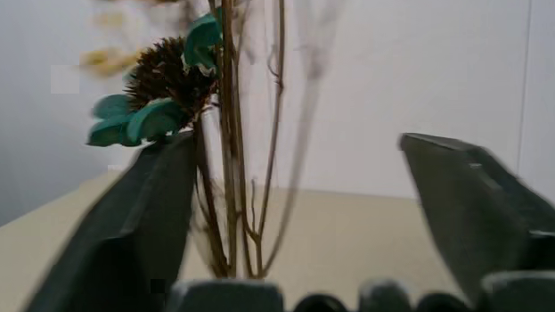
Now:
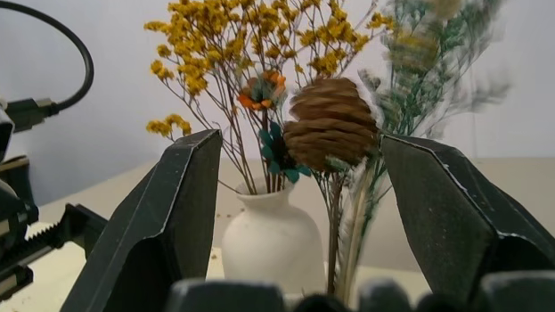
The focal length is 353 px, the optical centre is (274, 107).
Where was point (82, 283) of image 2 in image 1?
on the gripper
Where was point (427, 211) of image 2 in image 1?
on the gripper
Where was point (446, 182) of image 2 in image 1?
on the gripper
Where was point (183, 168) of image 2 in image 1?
on the gripper
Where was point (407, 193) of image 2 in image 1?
on the gripper
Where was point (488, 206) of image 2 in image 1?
on the gripper
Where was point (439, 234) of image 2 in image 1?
on the gripper
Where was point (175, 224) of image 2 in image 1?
on the gripper
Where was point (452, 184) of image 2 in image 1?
on the gripper
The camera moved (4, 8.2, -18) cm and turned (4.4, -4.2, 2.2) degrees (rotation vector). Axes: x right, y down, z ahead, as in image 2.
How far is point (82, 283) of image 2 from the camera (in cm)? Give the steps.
In image 1: it moves with the camera, so can't triangulate
Depth by eye ≈ 5.7 cm
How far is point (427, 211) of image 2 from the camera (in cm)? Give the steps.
In image 1: it moves with the camera, so can't triangulate
Depth by eye ≈ 7.8 cm
